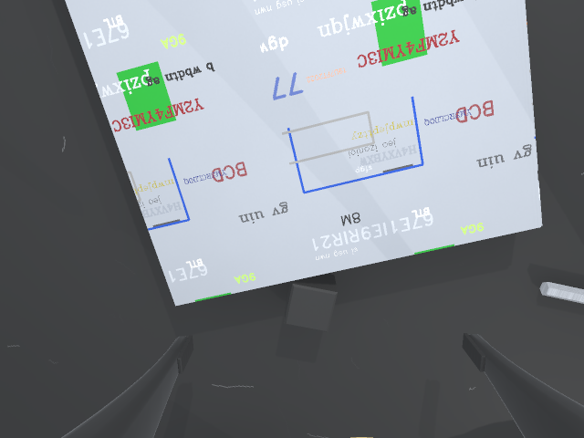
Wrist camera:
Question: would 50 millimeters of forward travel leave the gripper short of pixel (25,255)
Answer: No.

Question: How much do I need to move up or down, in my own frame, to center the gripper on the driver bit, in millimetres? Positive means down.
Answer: -12

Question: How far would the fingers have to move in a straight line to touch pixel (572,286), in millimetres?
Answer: 115

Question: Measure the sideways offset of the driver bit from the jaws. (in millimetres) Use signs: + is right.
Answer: 103

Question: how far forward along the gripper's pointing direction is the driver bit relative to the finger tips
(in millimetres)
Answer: 20

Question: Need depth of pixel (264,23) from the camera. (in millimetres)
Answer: 128

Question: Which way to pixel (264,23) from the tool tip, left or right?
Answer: left

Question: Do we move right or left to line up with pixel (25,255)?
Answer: left

